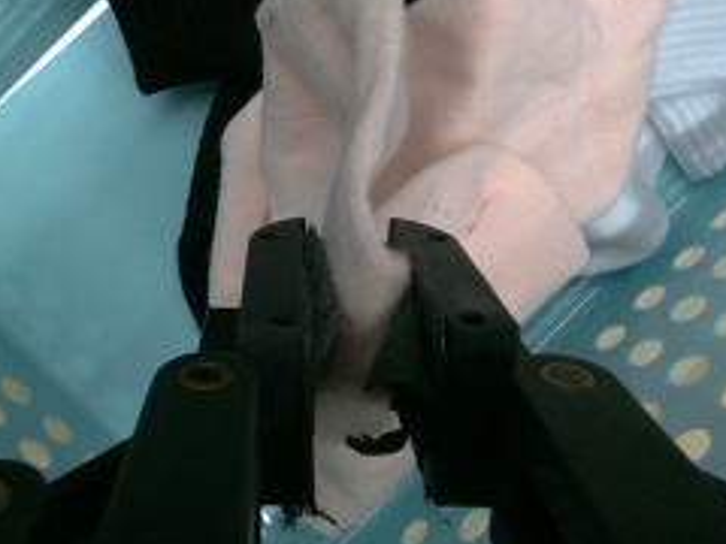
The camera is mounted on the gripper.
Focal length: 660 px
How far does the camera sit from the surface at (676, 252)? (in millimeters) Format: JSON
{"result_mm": 193}
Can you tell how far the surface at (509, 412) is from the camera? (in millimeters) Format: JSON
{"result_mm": 78}
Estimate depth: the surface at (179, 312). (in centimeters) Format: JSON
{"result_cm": 19.1}
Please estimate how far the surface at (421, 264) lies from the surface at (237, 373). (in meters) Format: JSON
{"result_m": 0.035}
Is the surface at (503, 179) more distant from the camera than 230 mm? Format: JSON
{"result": false}
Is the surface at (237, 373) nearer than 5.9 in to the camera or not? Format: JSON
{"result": true}
